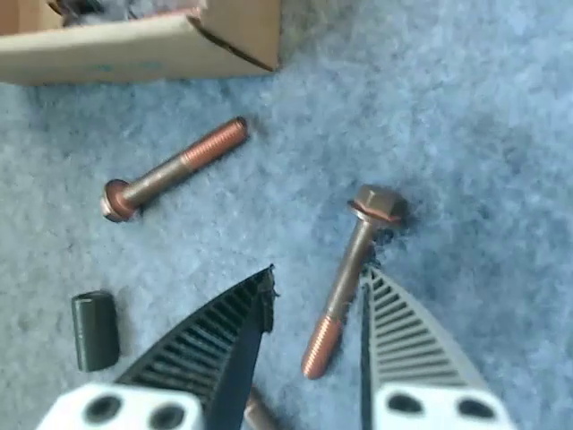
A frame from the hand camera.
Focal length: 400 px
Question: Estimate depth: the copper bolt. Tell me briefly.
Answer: Close to 0.139 m.

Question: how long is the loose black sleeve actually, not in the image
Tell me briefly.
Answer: 0.036 m or so.

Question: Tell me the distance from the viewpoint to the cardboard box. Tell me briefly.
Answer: Maybe 0.126 m.

